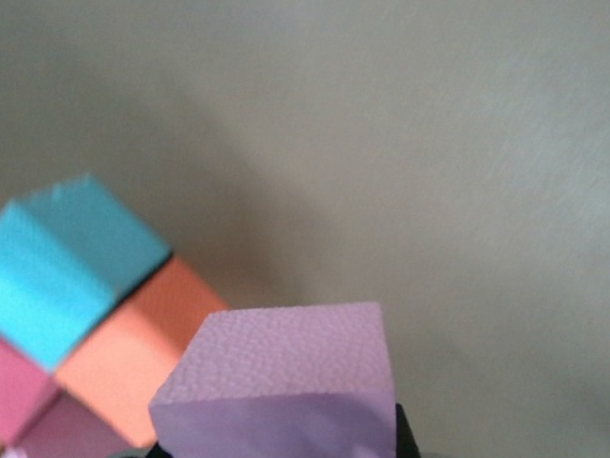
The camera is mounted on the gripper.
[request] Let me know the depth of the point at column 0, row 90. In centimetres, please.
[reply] 25.4
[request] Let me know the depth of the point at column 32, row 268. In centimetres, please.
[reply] 21.4
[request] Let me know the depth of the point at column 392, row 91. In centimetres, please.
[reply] 23.2
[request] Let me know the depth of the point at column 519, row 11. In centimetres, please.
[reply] 21.5
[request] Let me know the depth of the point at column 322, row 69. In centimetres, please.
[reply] 23.3
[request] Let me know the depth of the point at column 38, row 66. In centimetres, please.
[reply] 24.8
